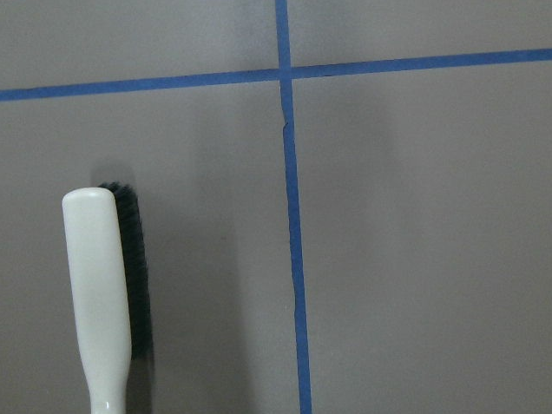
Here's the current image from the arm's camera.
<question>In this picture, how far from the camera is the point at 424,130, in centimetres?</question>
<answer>About 34.0 cm.</answer>
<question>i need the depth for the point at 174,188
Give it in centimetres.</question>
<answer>About 34.9 cm.</answer>
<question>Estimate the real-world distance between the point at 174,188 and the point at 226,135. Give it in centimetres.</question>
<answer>About 6.5 cm.</answer>
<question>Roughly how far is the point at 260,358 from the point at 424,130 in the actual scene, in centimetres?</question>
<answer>About 24.1 cm.</answer>
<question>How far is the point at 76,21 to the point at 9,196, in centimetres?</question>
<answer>About 16.5 cm.</answer>
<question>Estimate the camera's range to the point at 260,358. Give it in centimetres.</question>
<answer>About 34.9 cm.</answer>
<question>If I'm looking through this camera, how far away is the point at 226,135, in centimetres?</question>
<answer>About 34.7 cm.</answer>
